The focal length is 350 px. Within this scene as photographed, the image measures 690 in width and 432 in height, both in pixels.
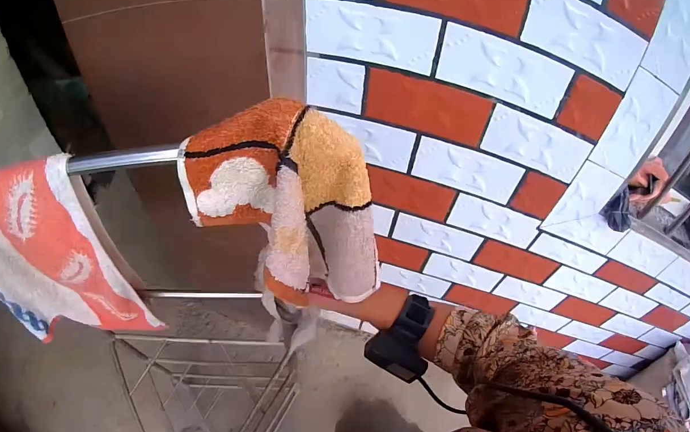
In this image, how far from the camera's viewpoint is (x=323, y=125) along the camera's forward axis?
0.724 feet

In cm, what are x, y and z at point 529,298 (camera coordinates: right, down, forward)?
(52.5, 21.4, 86.1)

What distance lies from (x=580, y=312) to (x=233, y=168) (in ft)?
3.474

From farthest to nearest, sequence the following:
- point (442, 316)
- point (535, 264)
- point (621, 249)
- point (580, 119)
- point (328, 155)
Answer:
point (535, 264) > point (621, 249) > point (580, 119) > point (442, 316) > point (328, 155)

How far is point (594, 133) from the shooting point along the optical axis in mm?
458

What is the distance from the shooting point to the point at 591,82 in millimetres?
404

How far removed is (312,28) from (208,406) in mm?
1223

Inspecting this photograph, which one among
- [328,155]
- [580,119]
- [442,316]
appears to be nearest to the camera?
[328,155]

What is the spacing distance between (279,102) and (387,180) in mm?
515

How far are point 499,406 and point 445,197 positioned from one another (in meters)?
0.490

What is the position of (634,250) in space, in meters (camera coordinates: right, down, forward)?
(0.681, 0.052, 0.600)

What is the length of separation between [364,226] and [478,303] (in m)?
0.834

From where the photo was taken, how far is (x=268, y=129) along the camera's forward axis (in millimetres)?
205

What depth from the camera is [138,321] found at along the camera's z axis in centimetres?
43.3

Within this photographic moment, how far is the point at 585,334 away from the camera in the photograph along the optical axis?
0.932 metres

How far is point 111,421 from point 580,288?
5.625 feet

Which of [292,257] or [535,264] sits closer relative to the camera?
[292,257]

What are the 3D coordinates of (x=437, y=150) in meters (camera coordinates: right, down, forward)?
(0.168, -0.120, 0.612)

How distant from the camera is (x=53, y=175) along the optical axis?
0.207 meters

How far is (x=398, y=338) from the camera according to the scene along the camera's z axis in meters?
0.360

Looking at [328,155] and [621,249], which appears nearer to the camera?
[328,155]

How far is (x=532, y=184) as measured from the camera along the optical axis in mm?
590
